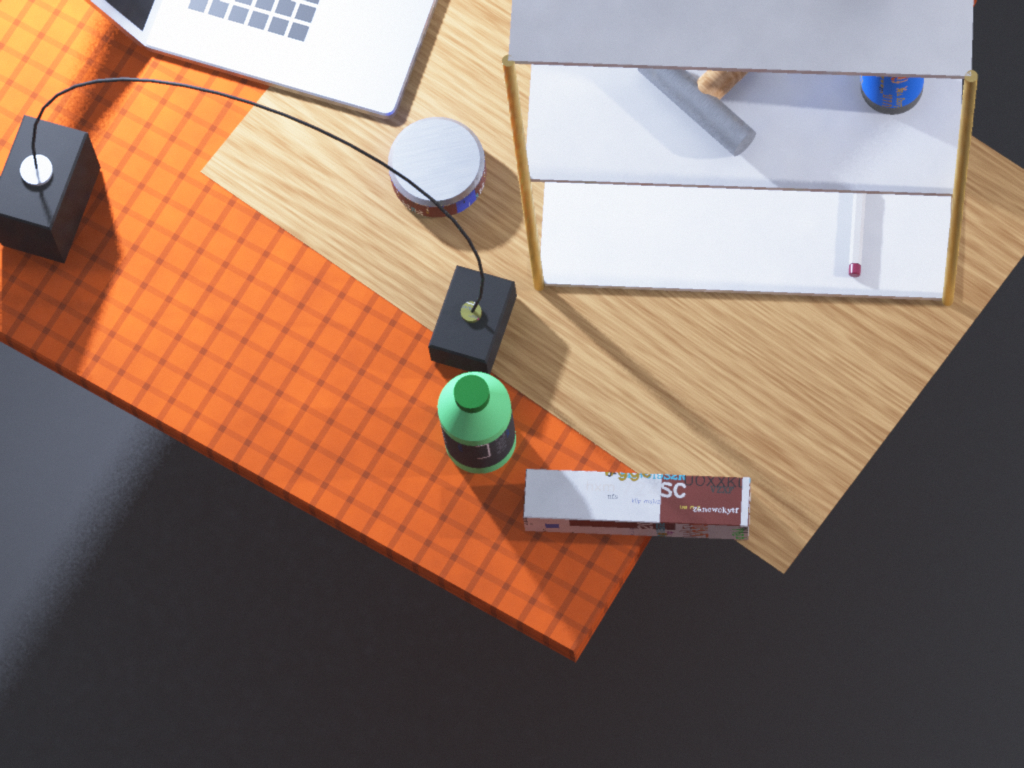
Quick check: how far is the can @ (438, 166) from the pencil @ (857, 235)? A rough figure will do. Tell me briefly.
Roughly 0.4 m.

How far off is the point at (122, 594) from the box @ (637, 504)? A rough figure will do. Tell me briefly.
Somewhere around 1.0 m.

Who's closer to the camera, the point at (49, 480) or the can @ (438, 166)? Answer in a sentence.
The can @ (438, 166) is the nearer one.

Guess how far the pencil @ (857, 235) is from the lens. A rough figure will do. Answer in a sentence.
The pencil @ (857, 235) sits about 3.9 m away.

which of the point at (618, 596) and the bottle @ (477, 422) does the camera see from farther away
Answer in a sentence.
I'd go with the point at (618, 596).

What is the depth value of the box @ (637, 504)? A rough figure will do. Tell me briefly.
3.8 m, roughly.

